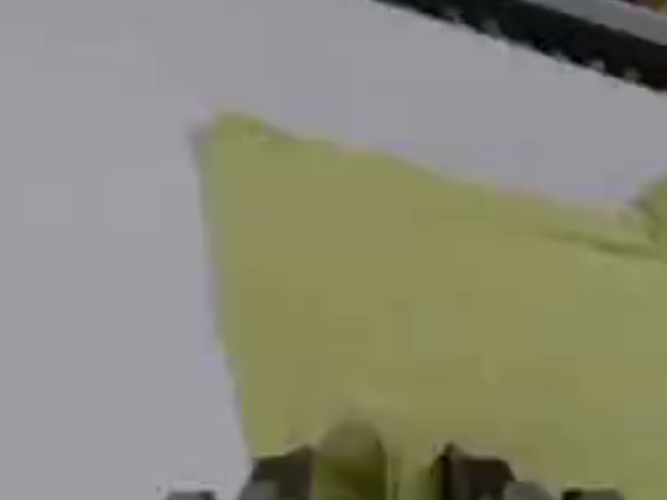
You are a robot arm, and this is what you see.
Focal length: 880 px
Measured from the camera, the closer of pixel <503, 325> and pixel <368, 373> is pixel <368, 373>.
distance from the shirt at <647, 384> to pixel <503, 325> is roughly 74 mm
From the viewpoint of this photo, pixel <51, 65> is 455 mm away.
Relative to the camera, pixel <205, 208> is deeper than pixel <115, 320> by 78 mm.
Of pixel <144, 14> and the shirt at <647, 384>, the camera is farther from pixel <144, 14>.
Measured from the camera, pixel <213, 256> is 376 mm away.
